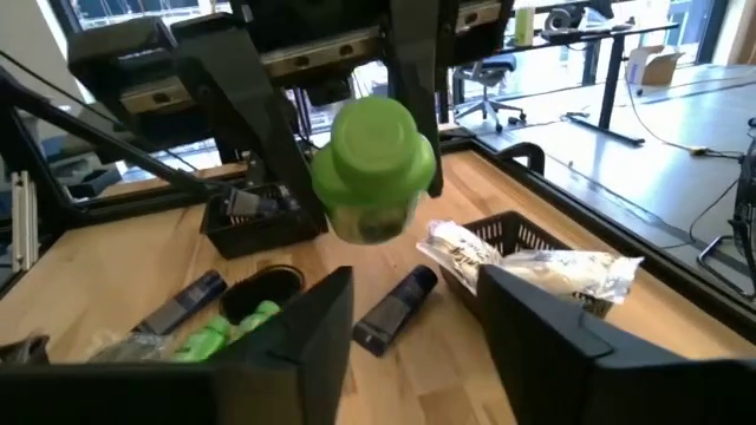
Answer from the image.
the small black tube at 376,329 span across: 3.1cm
the small black tube at 376,329 length estimate: 9.9cm
the small black tube at 376,329 camera range: 35.6cm
